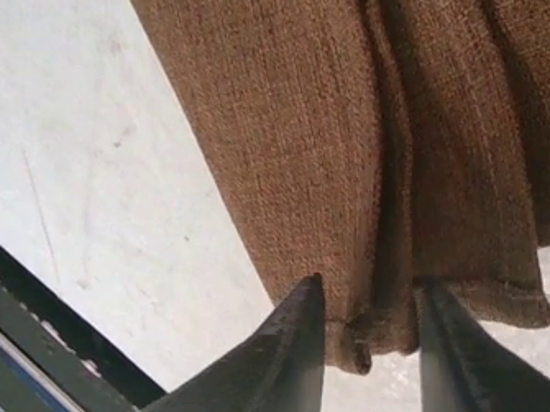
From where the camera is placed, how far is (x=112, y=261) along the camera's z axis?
0.286 m

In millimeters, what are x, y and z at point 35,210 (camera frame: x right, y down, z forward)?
(-97, 2, 307)

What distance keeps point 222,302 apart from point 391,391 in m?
0.069

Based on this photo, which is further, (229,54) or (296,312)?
(229,54)

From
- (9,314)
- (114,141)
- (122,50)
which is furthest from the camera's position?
(9,314)

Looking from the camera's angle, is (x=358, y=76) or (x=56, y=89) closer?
(x=358, y=76)

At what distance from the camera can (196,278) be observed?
0.255 meters

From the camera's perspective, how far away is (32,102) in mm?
268

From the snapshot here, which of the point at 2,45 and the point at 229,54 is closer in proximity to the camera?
the point at 229,54

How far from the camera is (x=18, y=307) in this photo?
1.193 feet

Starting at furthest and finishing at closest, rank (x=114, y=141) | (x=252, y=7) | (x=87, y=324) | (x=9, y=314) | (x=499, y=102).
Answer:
1. (x=9, y=314)
2. (x=87, y=324)
3. (x=114, y=141)
4. (x=252, y=7)
5. (x=499, y=102)

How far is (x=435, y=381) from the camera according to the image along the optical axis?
121 mm

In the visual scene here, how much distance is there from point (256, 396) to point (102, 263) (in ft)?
0.713

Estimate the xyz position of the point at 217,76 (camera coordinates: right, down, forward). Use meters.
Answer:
(-0.013, -0.031, 0.171)

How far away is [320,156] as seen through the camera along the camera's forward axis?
0.156 meters

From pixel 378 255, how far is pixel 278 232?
0.030m

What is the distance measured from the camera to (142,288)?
11.10 inches

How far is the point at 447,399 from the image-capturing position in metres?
0.100

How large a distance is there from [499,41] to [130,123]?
0.456 ft

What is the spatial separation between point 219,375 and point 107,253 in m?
0.200

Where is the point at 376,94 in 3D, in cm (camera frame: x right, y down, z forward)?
(2.1, -2.3, 14.3)

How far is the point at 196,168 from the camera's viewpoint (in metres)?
0.225

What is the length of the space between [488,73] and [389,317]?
56 mm
